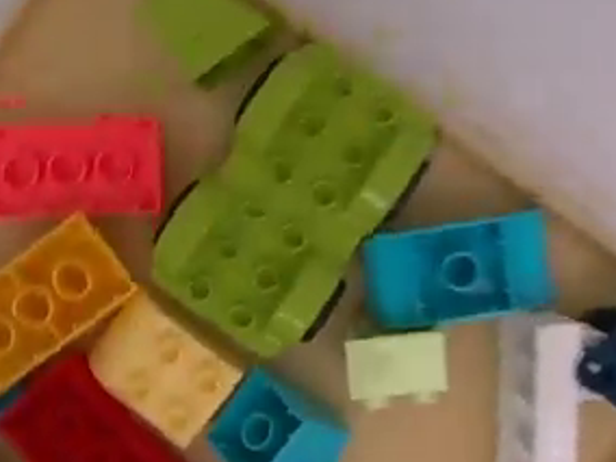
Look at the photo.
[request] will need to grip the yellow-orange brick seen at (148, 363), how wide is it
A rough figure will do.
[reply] about 5 centimetres
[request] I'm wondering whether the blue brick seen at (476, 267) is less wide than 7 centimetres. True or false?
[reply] true
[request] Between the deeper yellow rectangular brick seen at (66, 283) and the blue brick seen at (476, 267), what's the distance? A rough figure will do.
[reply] about 14 centimetres
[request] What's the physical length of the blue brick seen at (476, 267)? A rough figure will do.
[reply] about 6 centimetres
